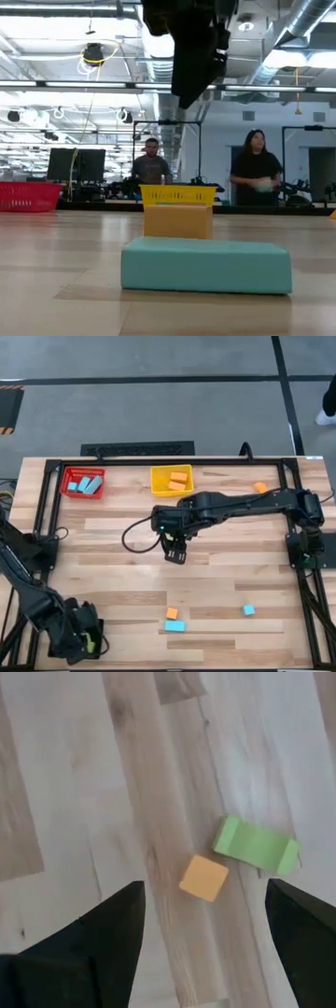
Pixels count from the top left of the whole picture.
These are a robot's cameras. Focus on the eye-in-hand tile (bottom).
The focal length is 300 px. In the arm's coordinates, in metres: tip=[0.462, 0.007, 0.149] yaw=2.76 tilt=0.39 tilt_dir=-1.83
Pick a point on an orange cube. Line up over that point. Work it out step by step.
Orange cube: at (204, 877)
Where the gripper would land: (200, 870)
Error right in the image ≈ 0.003 m
Error up in the image ≈ -0.006 m
Image right, in the arm's axes = (cos(yaw), sin(yaw)) = (cos(2.76), sin(2.76)) = (-0.928, 0.372)
Image up, in the arm's axes = (-sin(yaw), cos(yaw)) = (-0.372, -0.928)
Move = error right × image right + error up × image up = 0.003 × (-0.928, 0.372) + (-0.006) × (-0.372, -0.928) = (-0.001, 0.007) m
Goal = tip + move = (0.462, 0.007) + (-0.001, 0.007) = (0.461, 0.014) m
Length of the move = √((-0.001)² + 0.007²) = 0.007 m
Lined up before the move (within 0.02 m)? 0.007 < 0.02, so yes
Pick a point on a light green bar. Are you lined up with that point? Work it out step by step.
Light green bar: at (255, 847)
Where the gripper would land: (200, 870)
Error right in the image ≈ 0.045 m
Error up in the image ≈ 0.017 m
Image right, in the arm's axes = (cos(yaw), sin(yaw)) = (cos(2.76), sin(2.76)) = (-0.928, 0.372)
Image up, in the arm's axes = (-sin(yaw), cos(yaw)) = (-0.372, -0.928)
Move = error right × image right + error up × image up = 0.045 × (-0.928, 0.372) + 0.017 × (-0.372, -0.928) = (-0.048, 0.001) m
Goal = tip + move = (0.462, 0.007) + (-0.048, 0.001) = (0.414, 0.008) m
Length of the move = √((-0.048)² + 0.001²) = 0.048 m
Lined up (within 0.02 m)? 0.048 ≥ 0.02, so no
